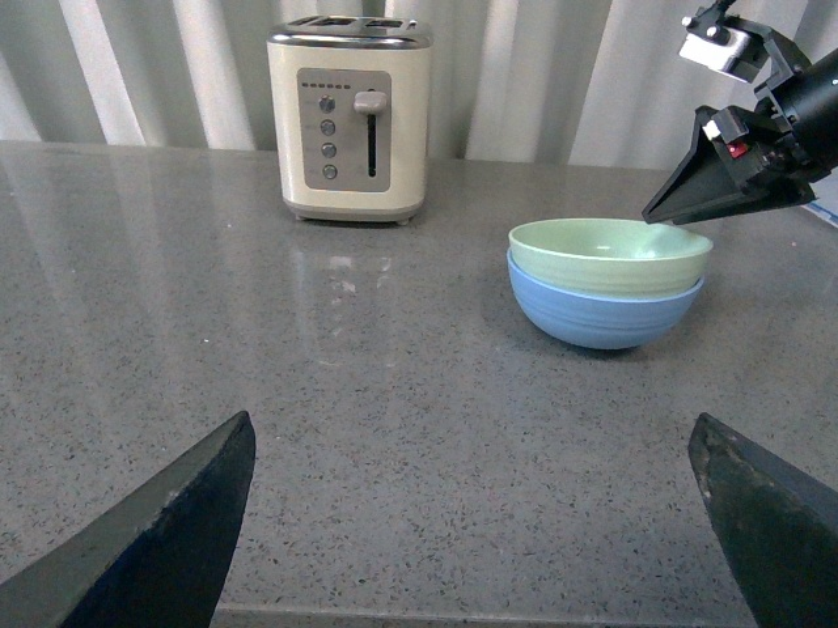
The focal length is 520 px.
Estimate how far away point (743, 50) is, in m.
0.33
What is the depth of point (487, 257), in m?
0.51
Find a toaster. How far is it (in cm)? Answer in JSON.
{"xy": [350, 77], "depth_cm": 46.6}
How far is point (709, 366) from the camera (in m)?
0.37
